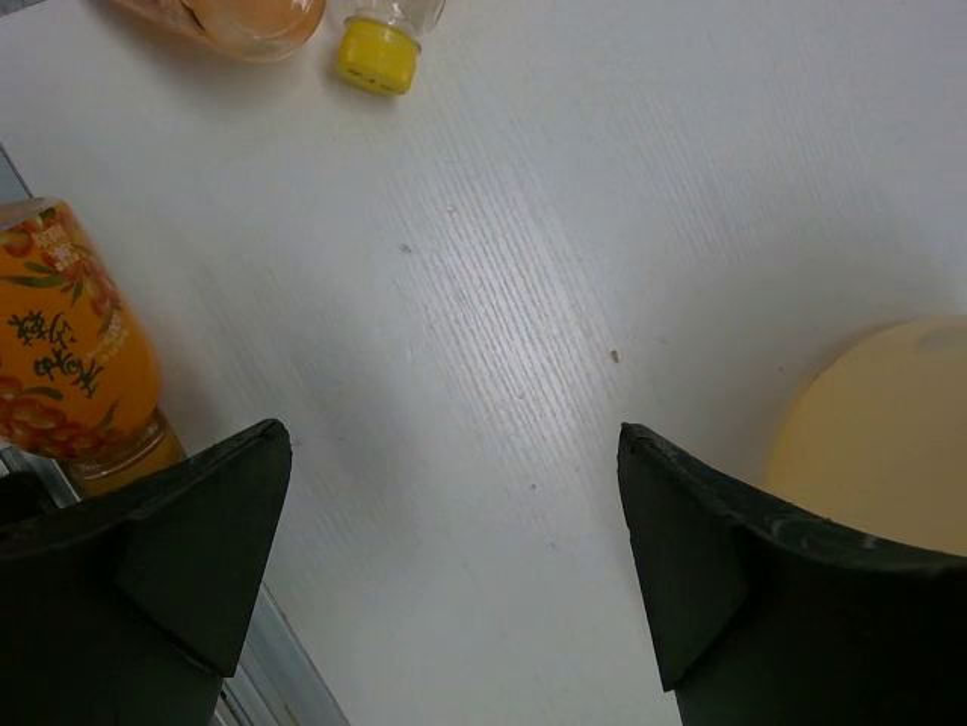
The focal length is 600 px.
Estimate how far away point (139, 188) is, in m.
0.255
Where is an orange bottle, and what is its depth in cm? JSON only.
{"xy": [79, 366], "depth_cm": 20.3}
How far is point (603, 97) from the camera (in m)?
0.296
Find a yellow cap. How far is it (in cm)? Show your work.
Position in the image: (378, 53)
Endpoints: (340, 46), (414, 69)
Apparent size = √((414 − 340)² + (69 − 46)²) = 77 px
True size ≈ 3.1 cm
Depth = focal length × true size ÷ apparent size = 600 × 3.1 ÷ 77 = 24.2 cm
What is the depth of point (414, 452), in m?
0.289
